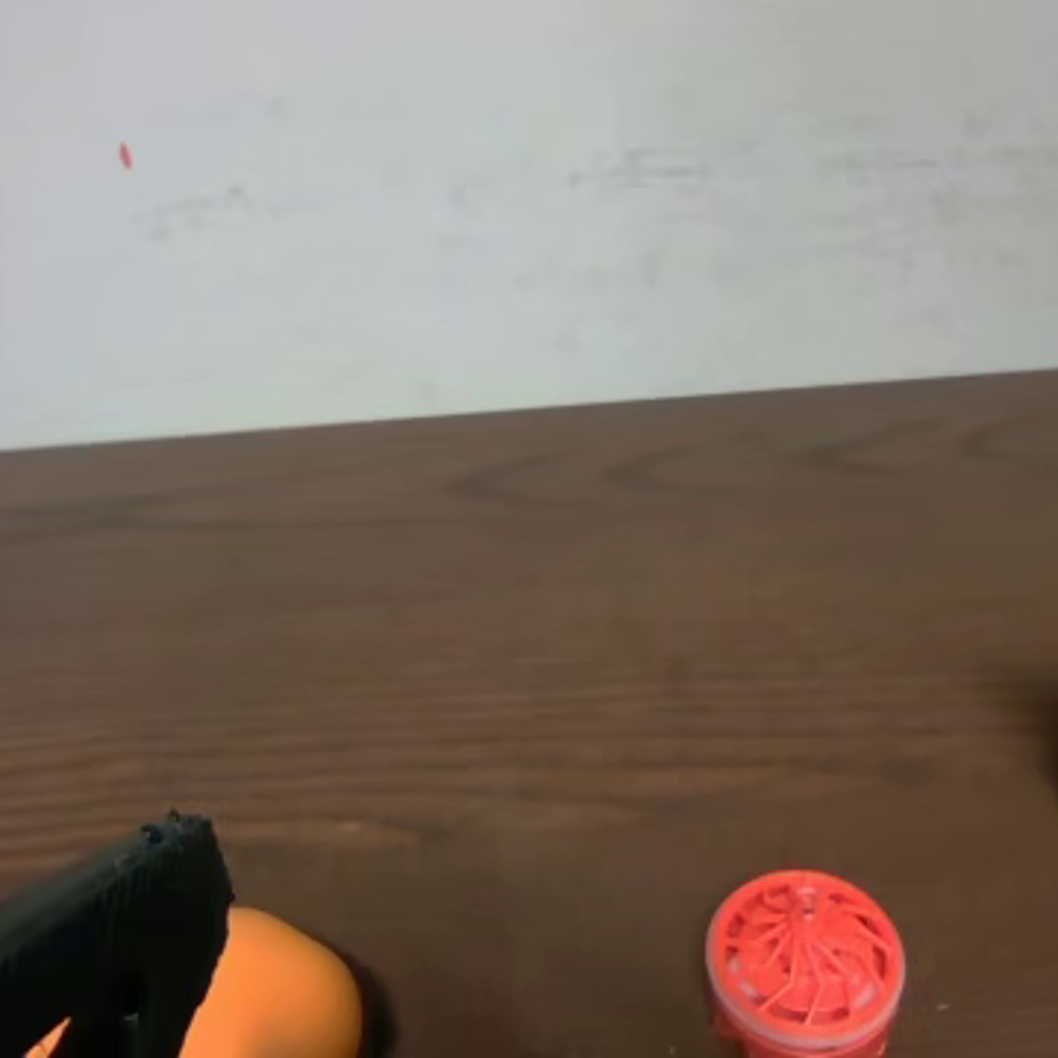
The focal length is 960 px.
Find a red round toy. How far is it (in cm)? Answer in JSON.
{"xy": [803, 938], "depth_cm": 25.1}
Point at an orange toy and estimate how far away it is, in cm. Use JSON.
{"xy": [280, 1009], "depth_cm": 21.1}
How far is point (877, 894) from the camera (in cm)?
29.4
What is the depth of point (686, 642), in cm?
40.4
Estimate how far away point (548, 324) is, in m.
0.59
